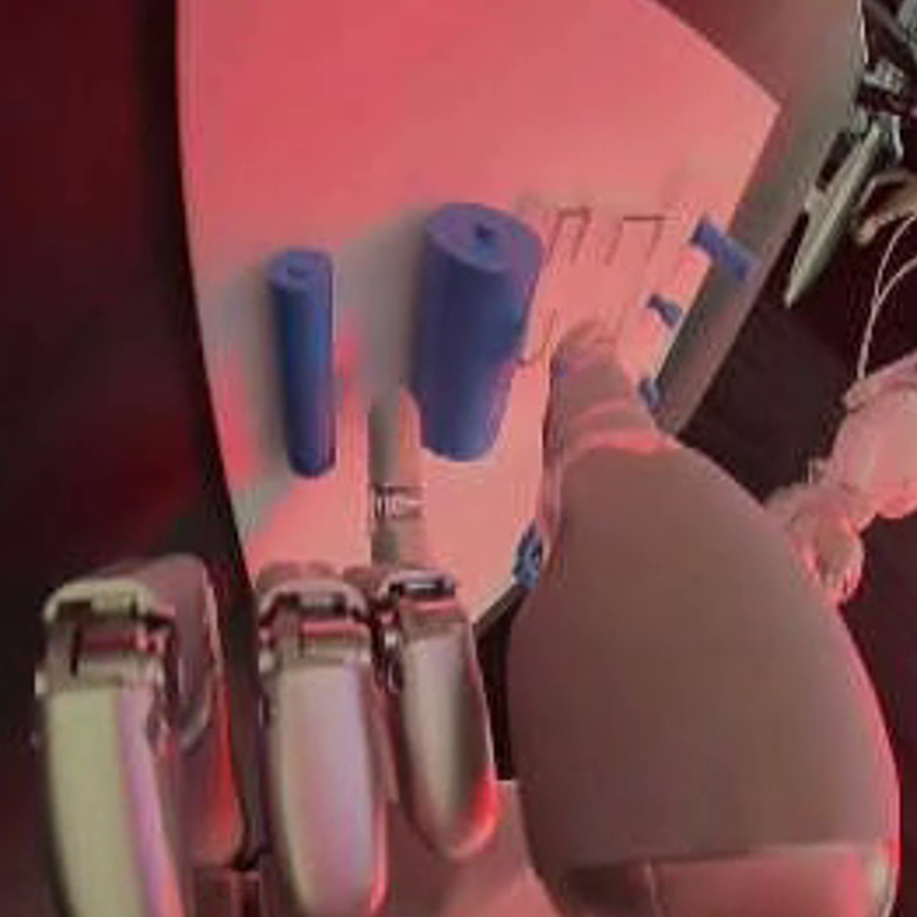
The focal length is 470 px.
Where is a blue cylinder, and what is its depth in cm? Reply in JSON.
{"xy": [477, 271], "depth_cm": 11.0}
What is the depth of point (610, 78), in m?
0.137
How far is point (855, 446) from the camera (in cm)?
34.8
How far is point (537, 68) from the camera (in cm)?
11.4
